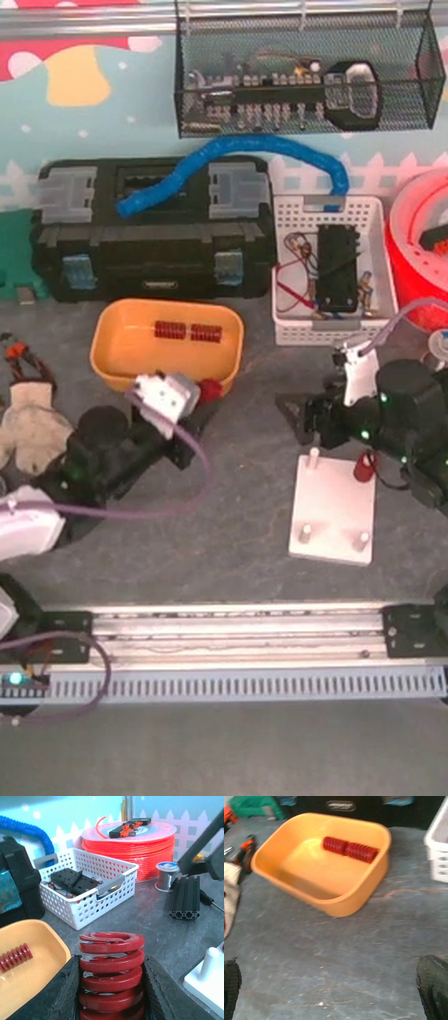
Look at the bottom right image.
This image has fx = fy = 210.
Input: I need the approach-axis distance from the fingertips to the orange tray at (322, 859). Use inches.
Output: The orange tray at (322, 859) is 13.4 inches ahead.
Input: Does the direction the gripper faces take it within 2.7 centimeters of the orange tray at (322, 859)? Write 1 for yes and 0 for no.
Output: 0
